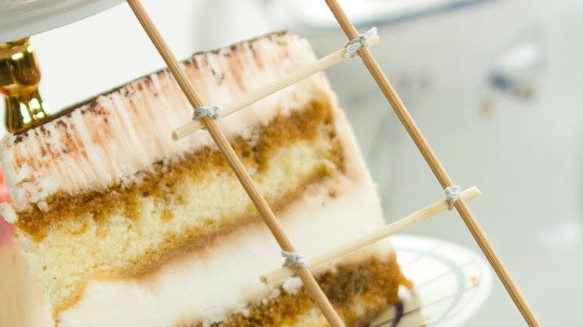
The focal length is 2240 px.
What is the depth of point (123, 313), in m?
0.539
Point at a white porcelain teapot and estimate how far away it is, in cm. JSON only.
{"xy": [462, 34], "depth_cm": 76.1}
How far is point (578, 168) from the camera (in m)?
0.789
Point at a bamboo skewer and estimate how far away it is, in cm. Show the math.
Position in the image: (369, 238)
Edges: (264, 281), (477, 190)
Size in the image = √((477 − 264)² + (281 − 190)²) = 232 px
Physical size ≈ 5.1 cm
Distance from the camera = focal length × physical size ÷ size in the image = 2240 × 5.1 ÷ 232 = 49.2 cm
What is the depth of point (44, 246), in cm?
53.2
